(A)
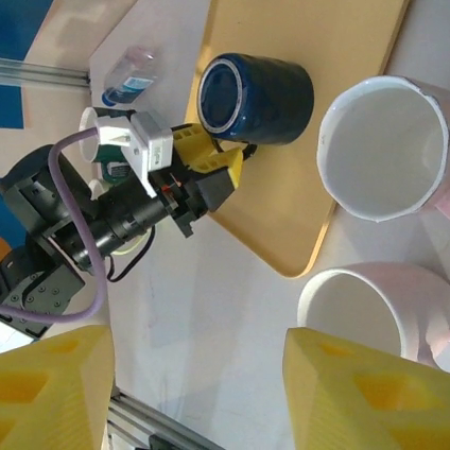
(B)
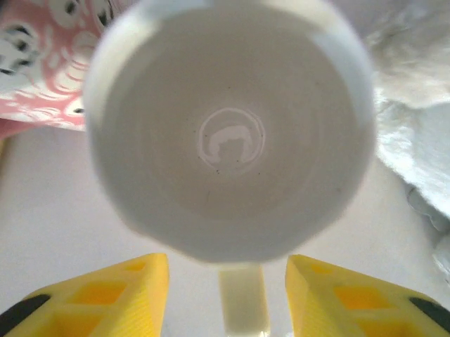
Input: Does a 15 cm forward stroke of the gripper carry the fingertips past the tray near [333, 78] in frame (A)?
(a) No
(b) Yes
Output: (a) No
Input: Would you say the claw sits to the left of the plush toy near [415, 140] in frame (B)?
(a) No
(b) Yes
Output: (b) Yes
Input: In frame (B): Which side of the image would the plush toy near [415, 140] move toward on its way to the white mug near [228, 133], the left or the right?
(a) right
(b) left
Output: (b) left
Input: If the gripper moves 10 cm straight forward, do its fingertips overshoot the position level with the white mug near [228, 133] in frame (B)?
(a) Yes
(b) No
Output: (a) Yes
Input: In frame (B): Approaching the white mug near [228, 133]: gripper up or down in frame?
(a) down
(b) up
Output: (b) up
